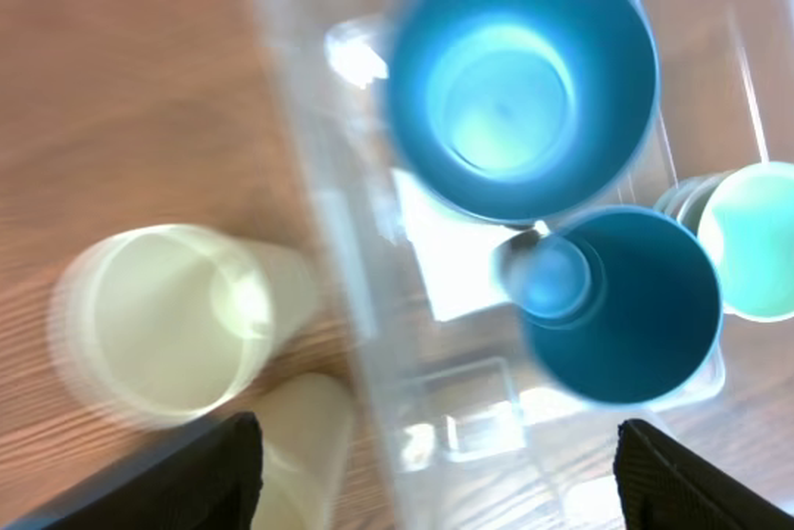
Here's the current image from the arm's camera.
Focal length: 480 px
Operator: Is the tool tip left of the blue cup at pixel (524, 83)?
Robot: yep
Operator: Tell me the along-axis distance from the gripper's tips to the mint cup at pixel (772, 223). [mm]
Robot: 188mm
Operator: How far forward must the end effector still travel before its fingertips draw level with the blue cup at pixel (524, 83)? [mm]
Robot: 301mm
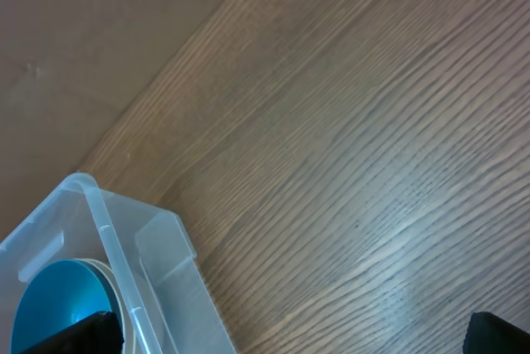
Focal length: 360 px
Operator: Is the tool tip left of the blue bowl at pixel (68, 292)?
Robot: nope
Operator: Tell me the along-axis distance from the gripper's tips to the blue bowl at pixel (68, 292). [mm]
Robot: 274mm
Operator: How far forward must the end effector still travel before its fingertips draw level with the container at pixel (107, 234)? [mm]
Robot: 205mm
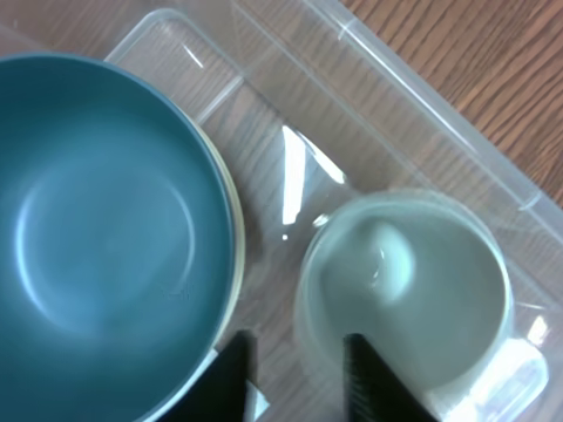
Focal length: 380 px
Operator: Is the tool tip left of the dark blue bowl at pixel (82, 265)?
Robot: nope
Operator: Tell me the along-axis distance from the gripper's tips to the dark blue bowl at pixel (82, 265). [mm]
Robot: 120mm
